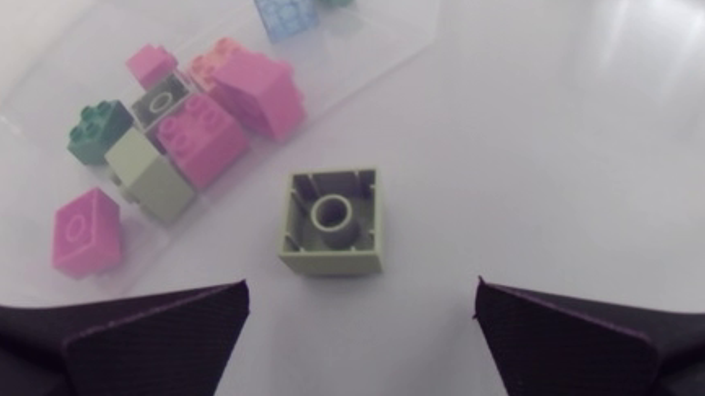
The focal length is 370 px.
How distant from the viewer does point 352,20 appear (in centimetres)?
20.5

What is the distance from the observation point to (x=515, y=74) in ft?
0.533

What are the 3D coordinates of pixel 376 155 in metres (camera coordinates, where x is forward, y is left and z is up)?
(0.151, -0.010, 0.017)

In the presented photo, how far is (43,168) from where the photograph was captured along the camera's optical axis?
0.655 feet

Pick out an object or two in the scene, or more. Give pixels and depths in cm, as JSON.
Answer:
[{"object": "green brick", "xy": [331, 224], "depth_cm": 12.4}]

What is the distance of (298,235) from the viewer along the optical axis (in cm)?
12.2

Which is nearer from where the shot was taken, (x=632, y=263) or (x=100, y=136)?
(x=632, y=263)

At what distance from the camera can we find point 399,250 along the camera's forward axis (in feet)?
0.426

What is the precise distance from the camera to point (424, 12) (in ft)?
0.653

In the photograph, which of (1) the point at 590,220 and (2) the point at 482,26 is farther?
(2) the point at 482,26

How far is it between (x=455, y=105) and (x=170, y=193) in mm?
132

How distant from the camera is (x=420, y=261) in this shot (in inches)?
4.97

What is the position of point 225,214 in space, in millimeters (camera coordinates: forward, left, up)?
(150, 54, -7)

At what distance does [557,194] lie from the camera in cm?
12.8

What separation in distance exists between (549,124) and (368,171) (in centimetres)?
8.9

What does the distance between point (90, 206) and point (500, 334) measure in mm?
167

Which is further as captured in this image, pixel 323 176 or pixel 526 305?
pixel 323 176

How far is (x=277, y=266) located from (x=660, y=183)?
6.55 inches
